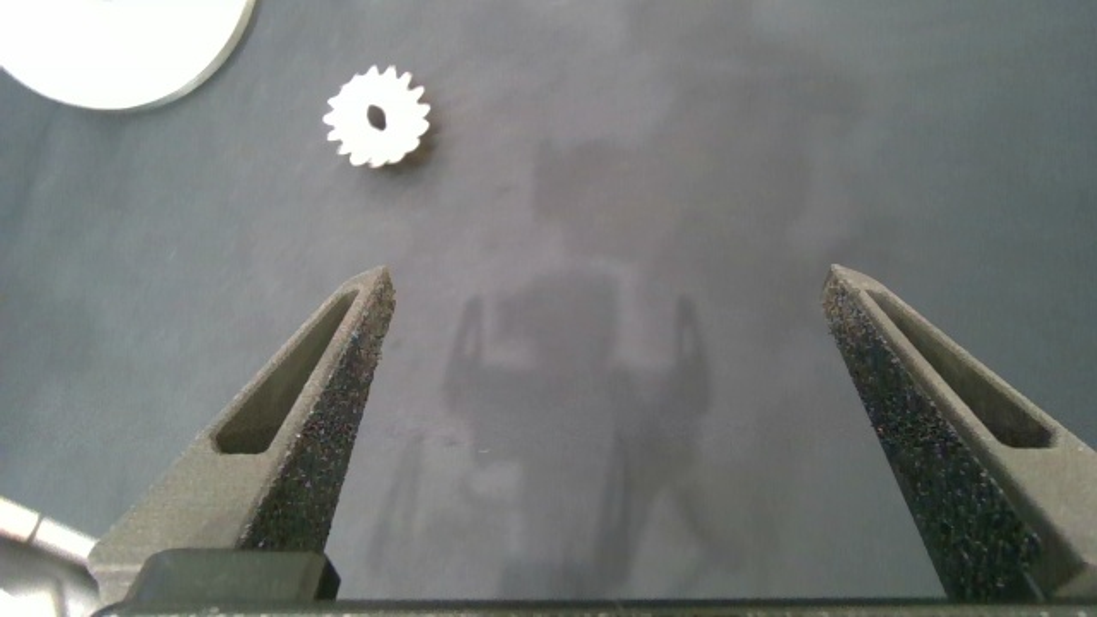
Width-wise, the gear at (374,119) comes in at four centimetres.
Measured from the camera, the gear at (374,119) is twenty-five centimetres away.
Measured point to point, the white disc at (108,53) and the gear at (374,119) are fourteen centimetres apart.
